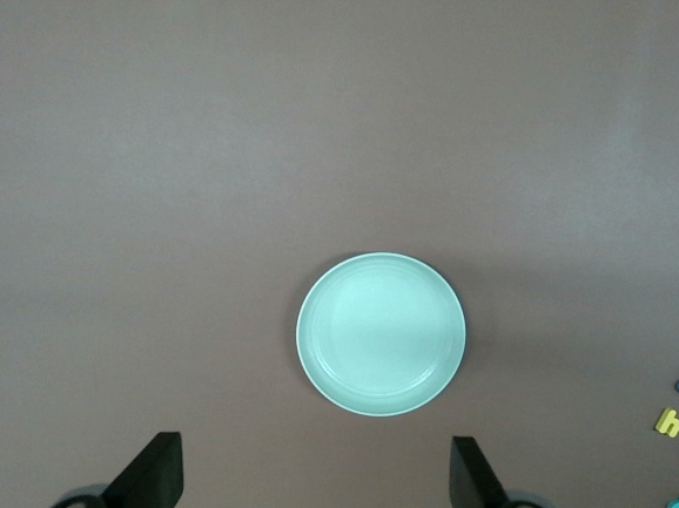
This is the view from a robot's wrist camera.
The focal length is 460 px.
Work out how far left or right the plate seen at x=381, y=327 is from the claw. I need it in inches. right 2.0 inches
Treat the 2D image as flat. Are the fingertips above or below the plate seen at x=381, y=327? below
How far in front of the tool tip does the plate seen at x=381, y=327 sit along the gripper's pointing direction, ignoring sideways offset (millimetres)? 396 millimetres
